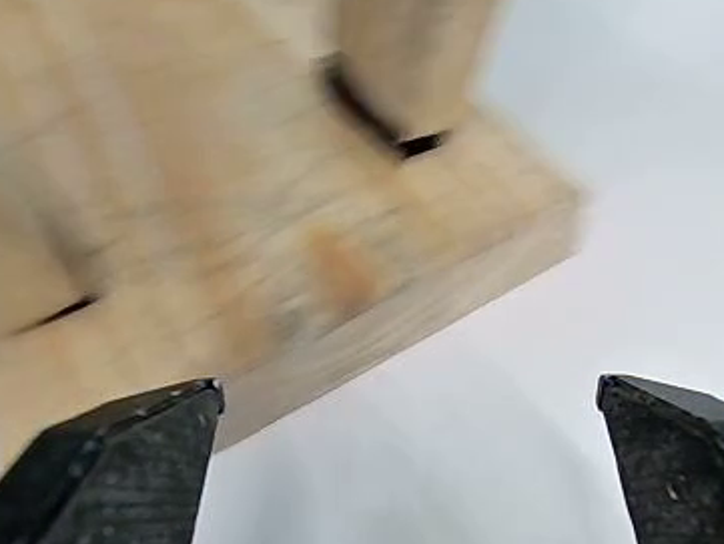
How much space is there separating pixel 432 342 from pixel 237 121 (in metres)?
0.085

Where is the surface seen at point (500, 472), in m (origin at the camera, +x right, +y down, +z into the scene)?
(0.032, 0.046, 0.133)

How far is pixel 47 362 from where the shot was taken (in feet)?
0.439

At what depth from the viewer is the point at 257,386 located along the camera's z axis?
5.39 inches

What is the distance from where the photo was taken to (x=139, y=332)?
13.7 centimetres

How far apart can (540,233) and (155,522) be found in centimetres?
12.3

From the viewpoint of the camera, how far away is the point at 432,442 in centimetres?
13.8

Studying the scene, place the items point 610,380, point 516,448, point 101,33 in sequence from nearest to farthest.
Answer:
point 610,380
point 516,448
point 101,33

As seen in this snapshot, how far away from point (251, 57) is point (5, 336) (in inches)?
4.47

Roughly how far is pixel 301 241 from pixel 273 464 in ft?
0.181

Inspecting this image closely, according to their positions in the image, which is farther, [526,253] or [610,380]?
[526,253]

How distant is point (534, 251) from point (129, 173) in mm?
110

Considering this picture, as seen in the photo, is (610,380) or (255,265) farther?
(255,265)

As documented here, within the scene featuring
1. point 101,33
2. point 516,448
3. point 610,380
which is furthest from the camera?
point 101,33

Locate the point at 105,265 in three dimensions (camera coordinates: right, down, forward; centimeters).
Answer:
(-6.0, -0.1, 14.9)

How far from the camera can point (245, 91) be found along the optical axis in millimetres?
195

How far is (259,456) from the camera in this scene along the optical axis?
0.138 m

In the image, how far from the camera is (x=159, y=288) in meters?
0.145

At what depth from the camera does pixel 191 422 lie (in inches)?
3.55

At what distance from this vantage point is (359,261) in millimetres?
152

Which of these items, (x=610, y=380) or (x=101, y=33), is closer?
(x=610, y=380)

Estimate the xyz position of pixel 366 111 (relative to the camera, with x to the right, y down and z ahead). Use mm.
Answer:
(2, -45, 185)

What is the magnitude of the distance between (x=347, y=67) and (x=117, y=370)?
0.106m
